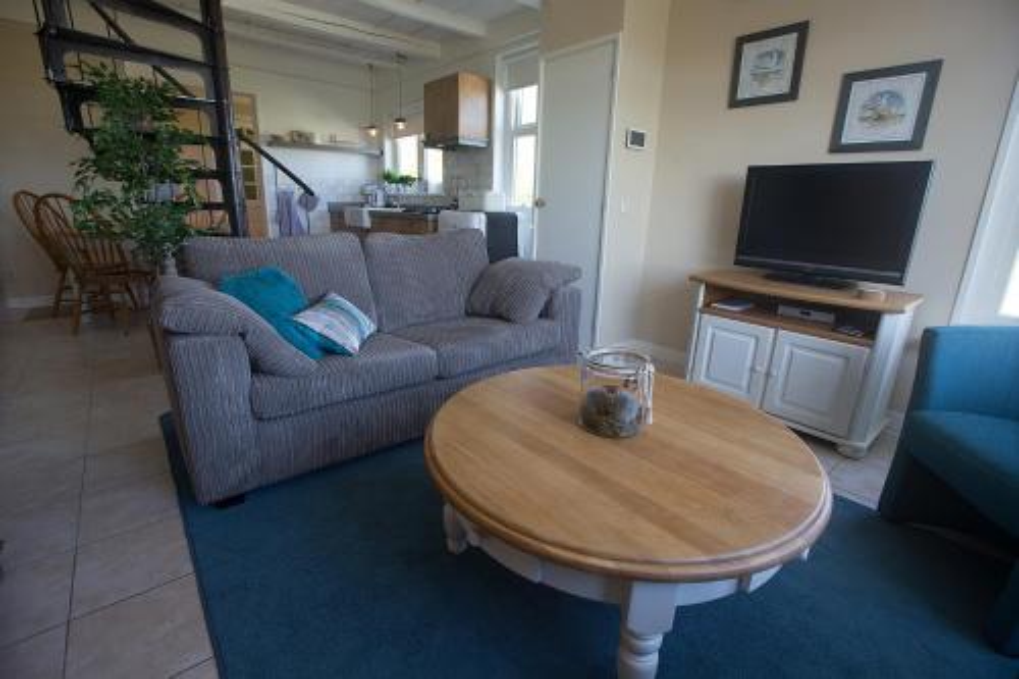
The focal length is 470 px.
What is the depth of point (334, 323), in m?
1.861
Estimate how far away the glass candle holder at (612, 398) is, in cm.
123.6
